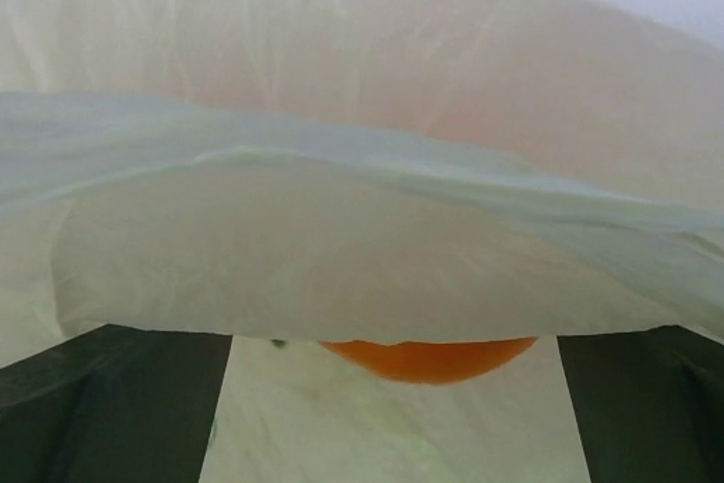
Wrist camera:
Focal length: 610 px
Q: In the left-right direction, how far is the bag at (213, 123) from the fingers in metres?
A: left by 0.063 meters
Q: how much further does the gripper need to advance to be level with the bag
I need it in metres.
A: 0.075 meters
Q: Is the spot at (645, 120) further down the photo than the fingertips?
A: no
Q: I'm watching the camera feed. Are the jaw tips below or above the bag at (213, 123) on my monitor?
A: below
